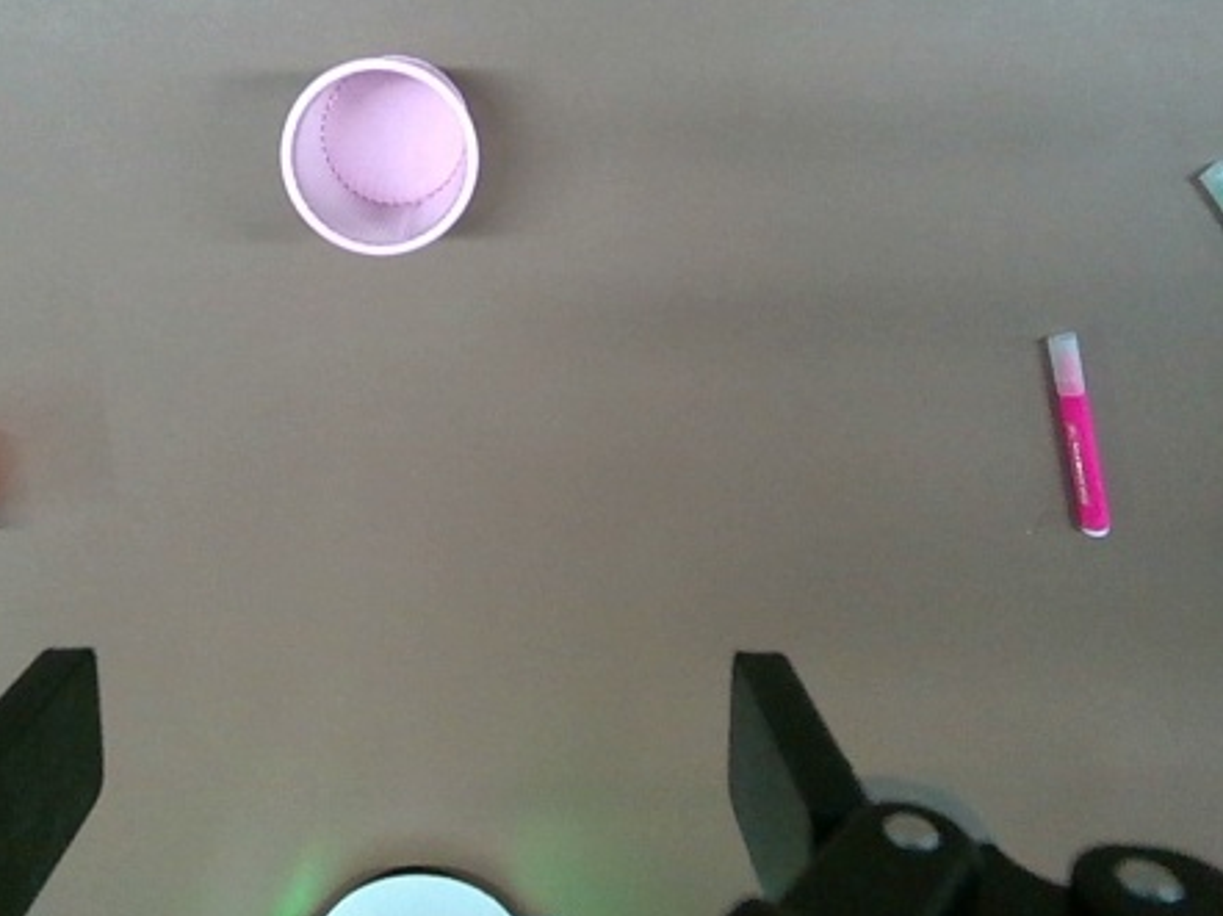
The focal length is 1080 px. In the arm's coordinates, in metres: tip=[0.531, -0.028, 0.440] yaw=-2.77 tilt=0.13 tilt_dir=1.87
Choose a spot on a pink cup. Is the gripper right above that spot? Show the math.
Pink cup: pixel (377, 136)
Spot straight below the gripper: (470, 254)
Offset right in the picture ≈ -0.048 m
Offset up in the picture ≈ 0.067 m
Picture right, in the arm's axes = (cos(yaw), sin(yaw)) = (cos(-2.77), sin(-2.77)) = (-0.932, -0.363)
Picture up, in the arm's axes = (-sin(yaw), cos(yaw)) = (0.363, -0.932)
Move = offset right * picture right + offset up * picture up = -0.048 * (-0.932, -0.363) + 0.067 * (0.363, -0.932) = (0.069, -0.045) m
Target = tip + move = (0.531, -0.028) + (0.069, -0.045) = (0.600, -0.073) m
Distance to move = sqrt(0.069^2 + (-0.045)^2) = 0.082 m
Lined up (within 0.02 m)? 0.082 >= 0.02, so no
